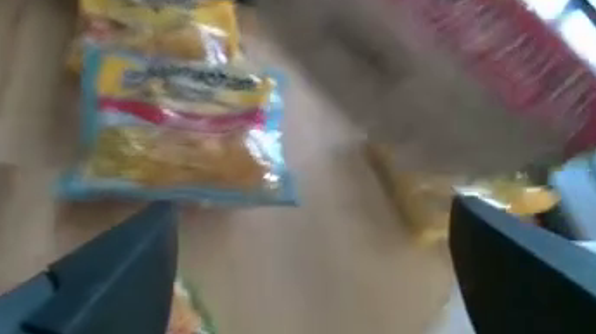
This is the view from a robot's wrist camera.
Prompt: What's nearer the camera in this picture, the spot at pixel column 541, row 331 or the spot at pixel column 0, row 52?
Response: That would be the spot at pixel column 541, row 331.

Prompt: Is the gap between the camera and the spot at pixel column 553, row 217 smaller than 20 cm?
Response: no

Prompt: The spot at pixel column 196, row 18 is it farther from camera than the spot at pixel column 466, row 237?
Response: yes

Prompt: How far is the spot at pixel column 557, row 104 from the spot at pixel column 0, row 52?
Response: approx 39.2 cm

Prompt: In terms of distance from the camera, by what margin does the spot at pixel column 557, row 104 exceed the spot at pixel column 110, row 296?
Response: The gap is 7.6 cm.

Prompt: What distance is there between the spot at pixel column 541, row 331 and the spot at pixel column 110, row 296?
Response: Just about 5.7 cm.

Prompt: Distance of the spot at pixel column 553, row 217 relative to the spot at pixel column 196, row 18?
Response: They're about 32.6 cm apart.

